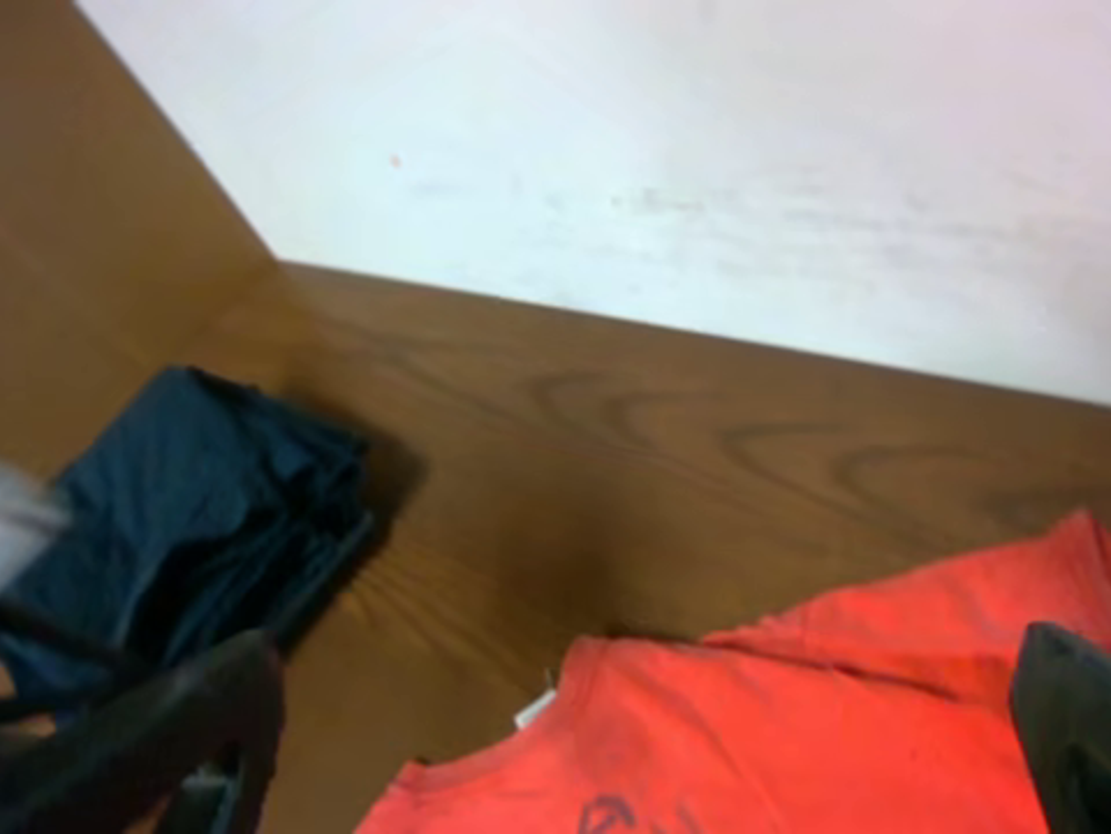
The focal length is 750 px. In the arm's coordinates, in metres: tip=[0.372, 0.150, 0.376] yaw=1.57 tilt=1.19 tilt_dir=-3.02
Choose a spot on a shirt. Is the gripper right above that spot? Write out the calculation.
Shirt: at (815, 721)
Where the gripper would land: below the picture
Offset right in the picture ≈ -0.003 m
Offset up in the picture ≈ 0.132 m
Picture right, in the arm's axes = (cos(yaw), sin(yaw)) = (cos(1.57), sin(1.57)) = (0.001, 1.000)
Picture up, in the arm's axes = (-sin(yaw), cos(yaw)) = (-1.000, 0.001)
Move = offset right × picture right + offset up × picture up = -0.003 × (0.001, 1.000) + 0.132 × (-1.000, 0.001) = (-0.132, -0.003) m
Target = tip + move = (0.372, 0.150) + (-0.132, -0.003) = (0.240, 0.147) m
Length of the move = √((-0.132)² + (-0.003)²) = 0.132 m
Lined up (within 0.02 m)? 0.132 ≥ 0.02, so no
